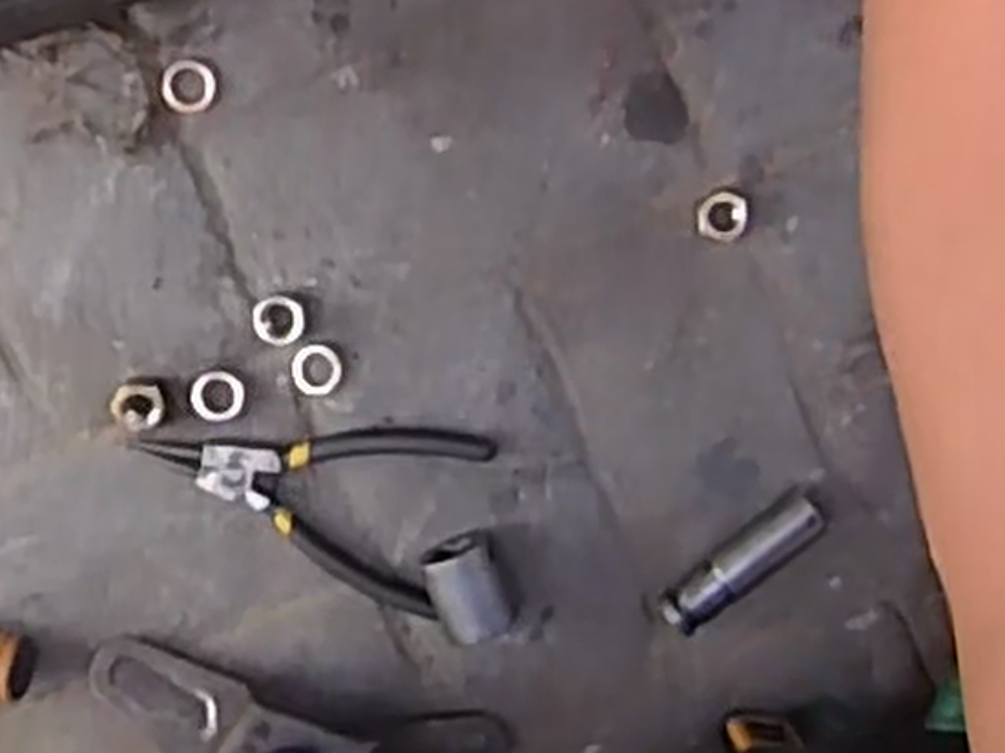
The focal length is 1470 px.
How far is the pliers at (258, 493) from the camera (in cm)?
61.5
